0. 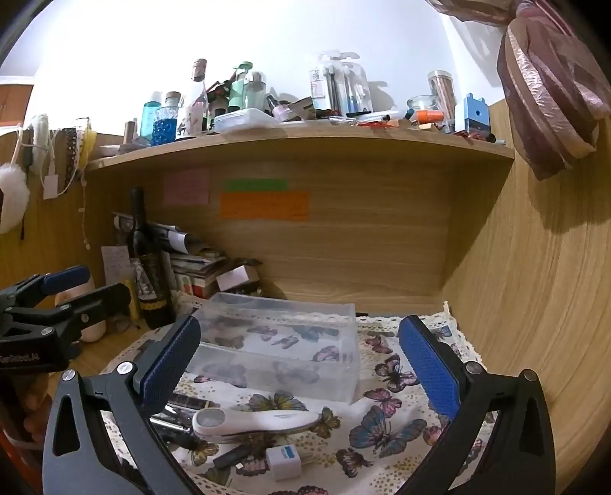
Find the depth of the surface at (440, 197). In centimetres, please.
It's about 42.7cm away.
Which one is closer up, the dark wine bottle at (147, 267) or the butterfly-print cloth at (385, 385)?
The butterfly-print cloth is closest.
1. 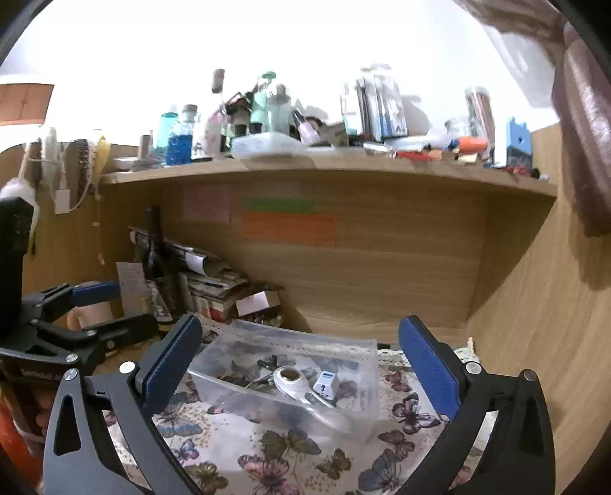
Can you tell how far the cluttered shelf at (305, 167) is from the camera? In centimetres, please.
Somewhere near 23.4cm.
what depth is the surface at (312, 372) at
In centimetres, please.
Looks like 37.8cm.
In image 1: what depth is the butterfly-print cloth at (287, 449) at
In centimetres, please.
22.2cm, roughly.
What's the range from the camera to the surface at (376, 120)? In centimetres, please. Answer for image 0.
The depth is 24.8cm.
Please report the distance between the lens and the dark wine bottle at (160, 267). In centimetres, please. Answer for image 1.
I'd estimate 37.8cm.
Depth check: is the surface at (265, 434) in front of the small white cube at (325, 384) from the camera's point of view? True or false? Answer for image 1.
True.
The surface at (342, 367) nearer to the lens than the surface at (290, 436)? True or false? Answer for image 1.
False.
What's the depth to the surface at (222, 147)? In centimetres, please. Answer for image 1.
Roughly 31.2cm from the viewpoint.
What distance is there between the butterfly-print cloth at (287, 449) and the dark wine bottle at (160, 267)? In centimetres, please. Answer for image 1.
About 36.2cm apart.
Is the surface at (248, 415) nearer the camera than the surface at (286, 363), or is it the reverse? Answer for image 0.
The surface at (248, 415) is nearer the lens.
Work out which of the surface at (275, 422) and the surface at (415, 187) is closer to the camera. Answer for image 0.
It looks like the surface at (275, 422) is nearer.
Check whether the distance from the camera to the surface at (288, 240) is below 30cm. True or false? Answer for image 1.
False.
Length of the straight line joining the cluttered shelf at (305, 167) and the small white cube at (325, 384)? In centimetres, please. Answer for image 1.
Roughly 29.0cm in a straight line.
